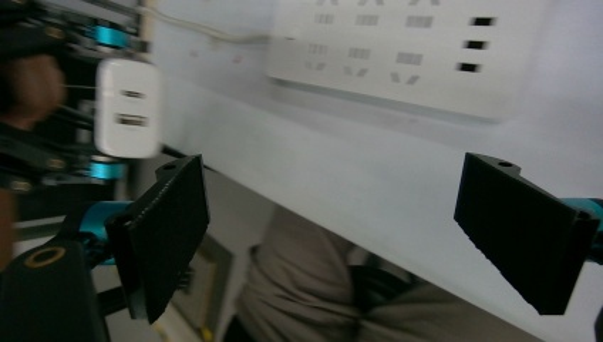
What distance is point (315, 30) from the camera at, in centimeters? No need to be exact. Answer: I'd estimate 27 centimeters.
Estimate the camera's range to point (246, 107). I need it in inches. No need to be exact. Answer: Looks like 15 inches.
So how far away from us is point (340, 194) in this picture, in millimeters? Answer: Point (340, 194) sits about 296 millimeters away.
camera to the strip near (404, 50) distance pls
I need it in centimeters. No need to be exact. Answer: Somewhere near 22 centimeters.
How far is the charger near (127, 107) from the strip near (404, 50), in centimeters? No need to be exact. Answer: Just about 18 centimeters.
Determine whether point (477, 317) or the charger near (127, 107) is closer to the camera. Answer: It looks like the charger near (127, 107) is nearer.
